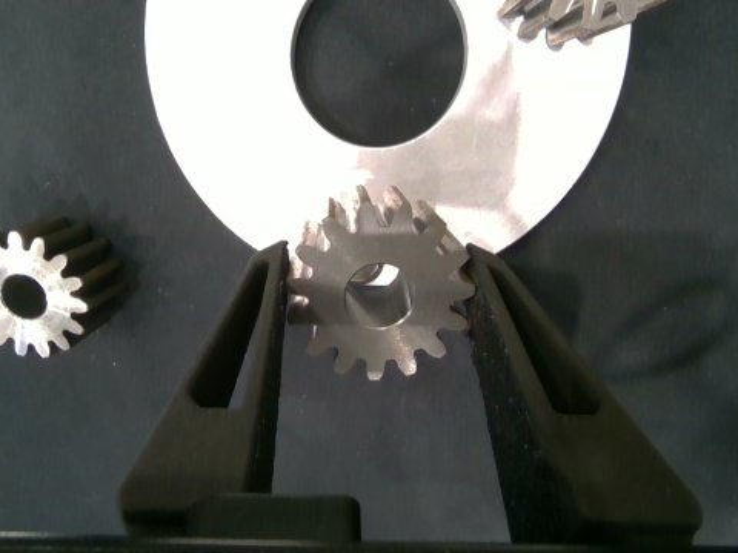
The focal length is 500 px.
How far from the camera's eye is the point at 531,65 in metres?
0.145

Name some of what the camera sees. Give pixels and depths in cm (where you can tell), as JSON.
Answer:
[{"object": "flat white round disc", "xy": [225, 139], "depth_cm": 15.1}, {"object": "small silvery toothed metal gear", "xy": [382, 289]}]

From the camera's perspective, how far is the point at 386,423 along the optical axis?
18.7 cm

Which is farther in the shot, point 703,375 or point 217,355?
point 703,375

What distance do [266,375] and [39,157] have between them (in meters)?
0.130

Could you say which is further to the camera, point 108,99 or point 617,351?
point 617,351

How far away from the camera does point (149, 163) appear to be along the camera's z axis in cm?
15.7

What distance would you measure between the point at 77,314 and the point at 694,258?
197mm

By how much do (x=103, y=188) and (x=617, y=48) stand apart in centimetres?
16.2

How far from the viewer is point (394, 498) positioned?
19.7 centimetres

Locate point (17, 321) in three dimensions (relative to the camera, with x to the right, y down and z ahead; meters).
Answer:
(-0.111, 0.014, 0.148)

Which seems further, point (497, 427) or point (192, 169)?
point (192, 169)

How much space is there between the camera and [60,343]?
15.0cm

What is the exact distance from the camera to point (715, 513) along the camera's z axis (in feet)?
0.650

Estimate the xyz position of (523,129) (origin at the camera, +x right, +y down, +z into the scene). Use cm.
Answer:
(4.5, -4.3, 15.0)

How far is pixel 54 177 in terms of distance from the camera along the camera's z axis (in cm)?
15.9

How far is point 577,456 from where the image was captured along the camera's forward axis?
72 mm

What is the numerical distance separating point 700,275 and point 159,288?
181 millimetres
